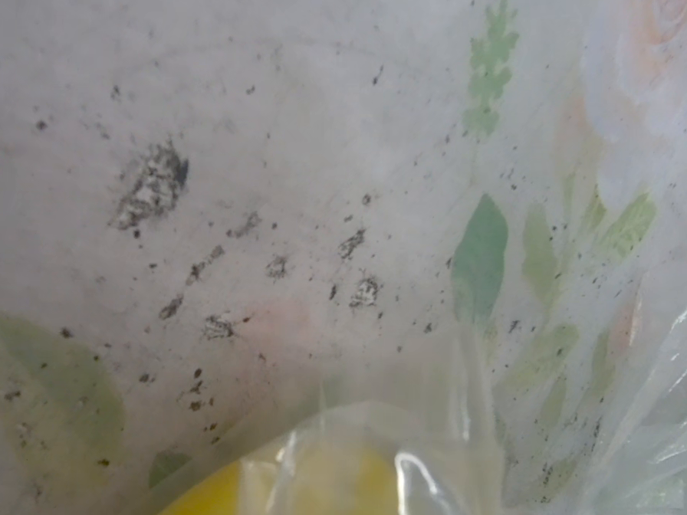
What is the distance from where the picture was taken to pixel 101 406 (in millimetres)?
98

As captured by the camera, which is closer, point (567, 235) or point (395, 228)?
point (395, 228)

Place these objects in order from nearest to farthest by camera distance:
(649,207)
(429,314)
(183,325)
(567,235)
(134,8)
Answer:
(134,8)
(183,325)
(429,314)
(567,235)
(649,207)

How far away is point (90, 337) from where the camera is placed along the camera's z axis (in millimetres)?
93

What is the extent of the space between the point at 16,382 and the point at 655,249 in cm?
30.0

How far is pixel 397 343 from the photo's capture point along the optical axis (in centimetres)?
16.3

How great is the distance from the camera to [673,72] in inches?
9.59

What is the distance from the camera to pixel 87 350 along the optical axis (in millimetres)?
94

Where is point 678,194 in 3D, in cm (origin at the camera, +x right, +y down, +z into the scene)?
(16.4, -2.7, 29.1)

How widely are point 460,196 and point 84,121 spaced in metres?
0.111

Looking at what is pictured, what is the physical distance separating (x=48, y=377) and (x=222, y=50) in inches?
2.63

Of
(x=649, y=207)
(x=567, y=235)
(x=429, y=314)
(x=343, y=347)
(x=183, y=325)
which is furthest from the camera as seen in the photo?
(x=649, y=207)

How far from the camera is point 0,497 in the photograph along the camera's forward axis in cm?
8.8

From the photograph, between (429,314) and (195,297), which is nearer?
(195,297)

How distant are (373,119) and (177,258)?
59mm

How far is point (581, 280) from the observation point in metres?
0.243

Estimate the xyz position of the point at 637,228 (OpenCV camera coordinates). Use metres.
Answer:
(0.134, -0.010, 0.268)

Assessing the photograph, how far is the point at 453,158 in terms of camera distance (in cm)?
15.7

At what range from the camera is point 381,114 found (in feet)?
0.436

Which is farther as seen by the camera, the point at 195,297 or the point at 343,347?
the point at 343,347

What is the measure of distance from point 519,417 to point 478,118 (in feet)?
0.450

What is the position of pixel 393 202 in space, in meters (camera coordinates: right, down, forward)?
(0.012, -0.013, 0.145)

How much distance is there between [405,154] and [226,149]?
54 millimetres
